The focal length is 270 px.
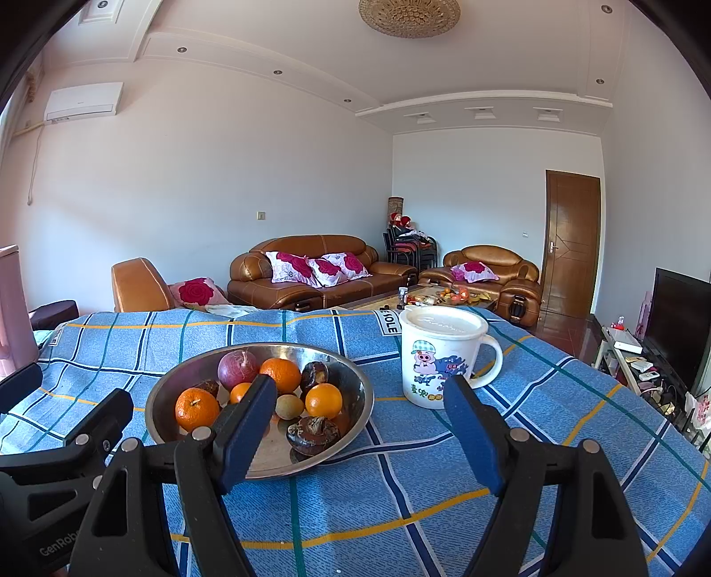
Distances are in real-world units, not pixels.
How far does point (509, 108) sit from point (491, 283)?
8.054ft

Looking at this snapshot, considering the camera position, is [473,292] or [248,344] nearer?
[248,344]

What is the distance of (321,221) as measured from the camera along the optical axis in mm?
3403

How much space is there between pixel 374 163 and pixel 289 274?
2.76 metres

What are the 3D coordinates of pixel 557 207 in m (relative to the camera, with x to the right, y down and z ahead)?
(2.878, -1.414, 2.986)

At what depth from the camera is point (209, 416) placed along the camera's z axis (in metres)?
0.21

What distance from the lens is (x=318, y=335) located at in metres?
0.38

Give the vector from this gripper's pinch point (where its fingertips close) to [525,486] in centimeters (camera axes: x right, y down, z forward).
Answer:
(4.3, 1.2, -7.8)

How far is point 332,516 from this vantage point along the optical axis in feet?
0.48

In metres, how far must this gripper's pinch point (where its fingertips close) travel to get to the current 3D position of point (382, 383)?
0.22

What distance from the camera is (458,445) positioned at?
0.21 metres

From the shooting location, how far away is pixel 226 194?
7.775ft

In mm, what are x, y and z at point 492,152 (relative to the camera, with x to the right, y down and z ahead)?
(2056, -2357, 3347)

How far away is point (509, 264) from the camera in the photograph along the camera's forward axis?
3.20 m

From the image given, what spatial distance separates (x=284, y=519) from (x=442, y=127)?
4880 millimetres

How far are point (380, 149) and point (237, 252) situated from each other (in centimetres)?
301.7

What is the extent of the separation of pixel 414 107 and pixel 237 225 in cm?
289.0

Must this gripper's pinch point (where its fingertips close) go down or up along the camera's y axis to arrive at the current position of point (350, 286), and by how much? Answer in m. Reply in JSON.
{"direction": "up", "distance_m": 0.222}

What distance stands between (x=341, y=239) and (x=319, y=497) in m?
3.42

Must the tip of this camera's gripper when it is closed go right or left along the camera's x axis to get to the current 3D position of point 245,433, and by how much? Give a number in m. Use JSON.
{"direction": "left", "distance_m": 0.039}

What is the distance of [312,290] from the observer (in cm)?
228.0

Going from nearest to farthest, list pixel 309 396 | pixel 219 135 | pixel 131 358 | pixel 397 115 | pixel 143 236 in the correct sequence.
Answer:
pixel 309 396 < pixel 131 358 < pixel 143 236 < pixel 219 135 < pixel 397 115

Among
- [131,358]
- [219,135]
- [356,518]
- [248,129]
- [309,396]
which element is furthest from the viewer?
[248,129]

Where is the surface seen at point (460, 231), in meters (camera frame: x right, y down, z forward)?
(1.573, -1.140, 3.909)

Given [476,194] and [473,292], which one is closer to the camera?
[473,292]

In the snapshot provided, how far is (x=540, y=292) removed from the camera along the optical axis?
2.73 meters

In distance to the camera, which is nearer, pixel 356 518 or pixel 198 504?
pixel 198 504
